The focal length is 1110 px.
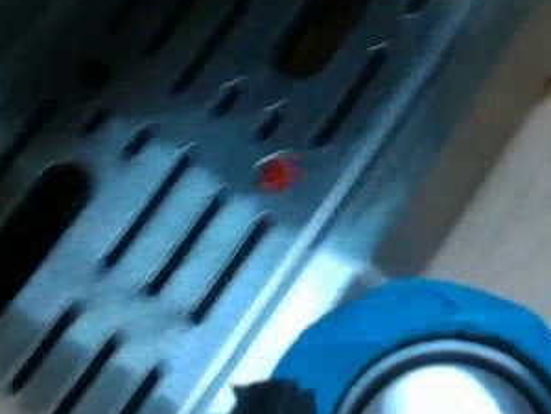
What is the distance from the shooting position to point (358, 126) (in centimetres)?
30.8

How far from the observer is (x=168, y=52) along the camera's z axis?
0.335m

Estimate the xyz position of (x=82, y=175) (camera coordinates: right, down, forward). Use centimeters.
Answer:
(-5.5, -0.9, 33.0)

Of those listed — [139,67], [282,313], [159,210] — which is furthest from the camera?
[139,67]

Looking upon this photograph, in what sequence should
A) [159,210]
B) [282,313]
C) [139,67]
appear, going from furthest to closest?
1. [139,67]
2. [159,210]
3. [282,313]

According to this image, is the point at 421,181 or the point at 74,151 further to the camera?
the point at 74,151

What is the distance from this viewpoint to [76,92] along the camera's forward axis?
33.9 centimetres

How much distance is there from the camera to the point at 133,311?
0.307 m

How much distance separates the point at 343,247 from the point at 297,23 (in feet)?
0.235

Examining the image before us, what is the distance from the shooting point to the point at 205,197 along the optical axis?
31.4cm

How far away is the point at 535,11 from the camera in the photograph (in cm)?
31.3

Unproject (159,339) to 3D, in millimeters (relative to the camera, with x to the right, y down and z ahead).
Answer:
(-30, 35, 301)

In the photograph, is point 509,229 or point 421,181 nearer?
point 421,181

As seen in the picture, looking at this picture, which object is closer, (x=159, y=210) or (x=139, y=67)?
(x=159, y=210)

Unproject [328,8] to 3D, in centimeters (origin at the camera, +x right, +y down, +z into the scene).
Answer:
(1.6, -5.9, 33.0)

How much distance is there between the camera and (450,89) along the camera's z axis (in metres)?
0.306

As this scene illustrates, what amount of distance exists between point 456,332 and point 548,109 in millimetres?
267

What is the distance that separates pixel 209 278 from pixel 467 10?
0.104 m

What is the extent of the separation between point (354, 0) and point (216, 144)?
2.38 inches

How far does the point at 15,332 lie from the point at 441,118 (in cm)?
12.9

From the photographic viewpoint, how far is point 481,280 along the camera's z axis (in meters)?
0.340

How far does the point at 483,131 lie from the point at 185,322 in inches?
3.94

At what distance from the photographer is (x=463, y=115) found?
1.008 feet
